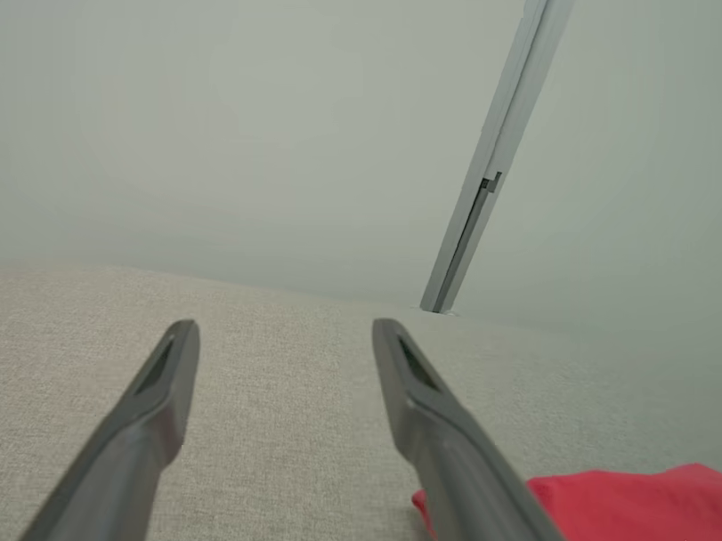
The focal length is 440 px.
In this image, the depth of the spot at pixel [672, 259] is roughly 880 millimetres.
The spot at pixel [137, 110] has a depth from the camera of 623 millimetres.
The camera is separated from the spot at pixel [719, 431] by 413 millimetres.
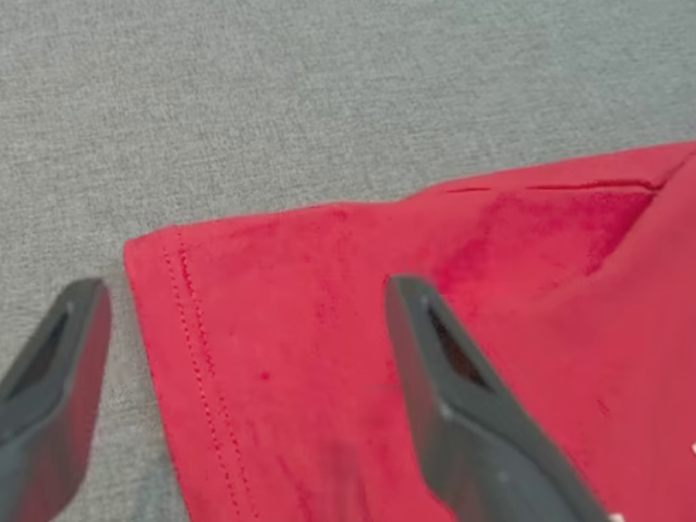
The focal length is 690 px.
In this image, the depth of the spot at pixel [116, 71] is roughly 240 millimetres.
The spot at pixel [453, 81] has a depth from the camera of 258 millimetres.
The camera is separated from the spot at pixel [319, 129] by 238 millimetres.
